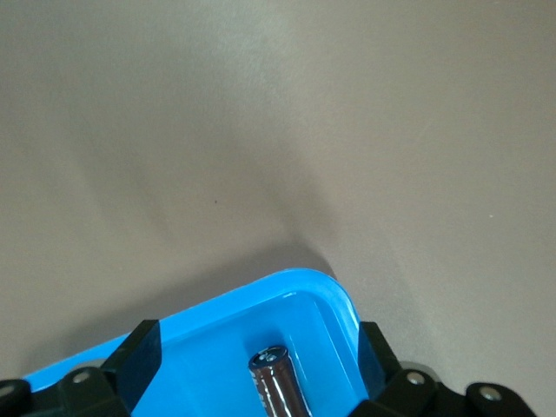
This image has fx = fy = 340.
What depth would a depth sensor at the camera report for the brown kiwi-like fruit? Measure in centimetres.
This image doesn't seem to have a brown kiwi-like fruit in it.
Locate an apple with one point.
I don't see any apple in this image.
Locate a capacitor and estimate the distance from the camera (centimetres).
(280, 385), 22.0 cm
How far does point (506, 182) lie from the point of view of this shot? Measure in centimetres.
Estimated at 23.0 cm.
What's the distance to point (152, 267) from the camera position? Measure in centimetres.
Roughly 25.1 cm.
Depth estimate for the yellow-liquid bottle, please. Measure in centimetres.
The camera can't see the yellow-liquid bottle from here.
